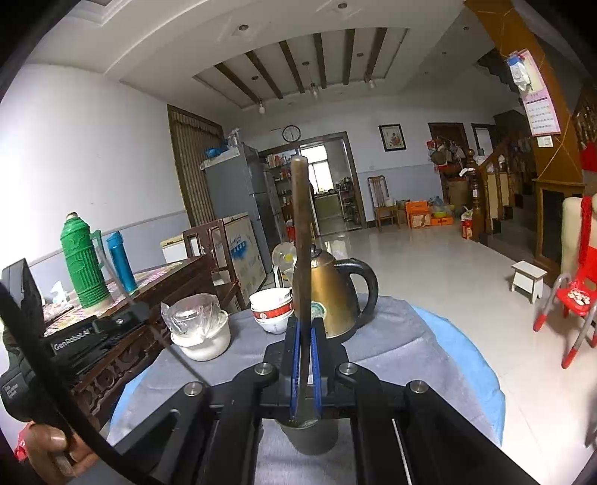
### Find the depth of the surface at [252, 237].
2.66 m

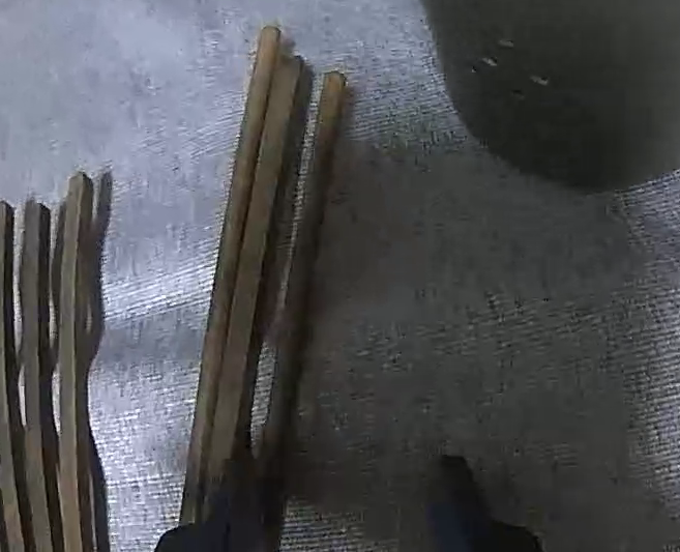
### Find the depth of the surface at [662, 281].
0.12 m

